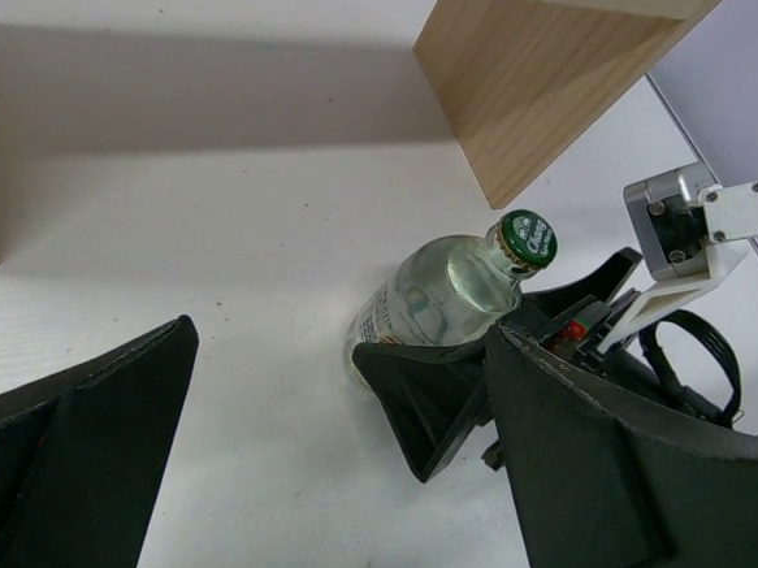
Question: Looking at the image, how far left or right of the fingertips is the green-capped bottle in inches? Just the number. Use signs: + is right.
Answer: 2.0

Question: tcp to the green-capped bottle along the approach axis, how far
Use inches. Just the number.
Answer: 2.5

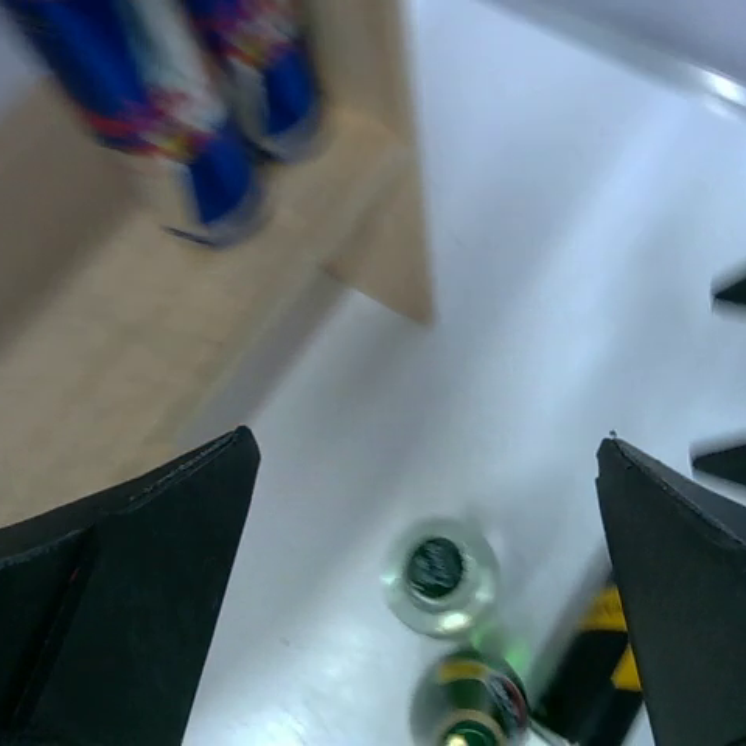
Question: Looking at the image, how far left or right of the fingertips is the small green bottle @ x=470, y=703 in inches? Just the number. Use signs: + is right.
Answer: 0.6

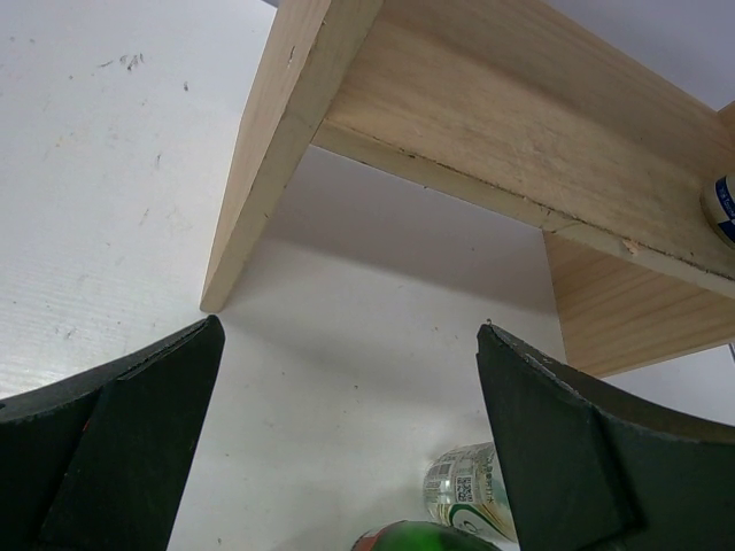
Question: Looking at the image, how far left or right of the fingertips is the green bottle in inches? Just the number. Count right as positive.
Answer: 1.8

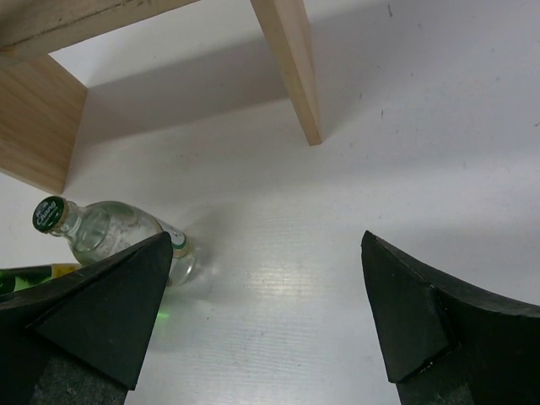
Question: Looking at the image, how far left or right of the fingertips is the green-capped bottle @ x=99, y=229 in inches? Just the number. Use signs: + is right.
Answer: -5.3

